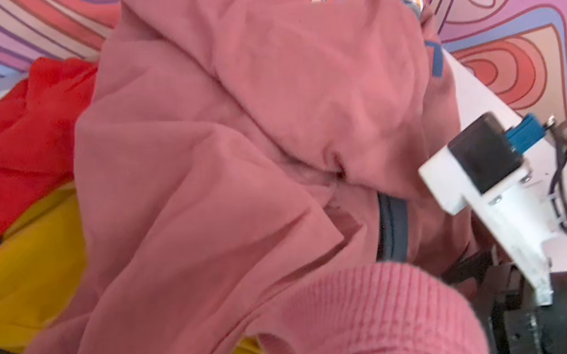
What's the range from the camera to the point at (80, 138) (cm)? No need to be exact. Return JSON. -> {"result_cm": 26}
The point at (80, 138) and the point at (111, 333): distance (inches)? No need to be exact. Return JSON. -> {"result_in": 4}
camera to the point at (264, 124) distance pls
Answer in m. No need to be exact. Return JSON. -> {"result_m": 0.25}
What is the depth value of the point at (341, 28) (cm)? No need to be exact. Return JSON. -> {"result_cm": 27}
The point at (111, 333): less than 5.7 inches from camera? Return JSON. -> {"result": false}
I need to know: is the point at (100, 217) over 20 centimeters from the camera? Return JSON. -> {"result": true}
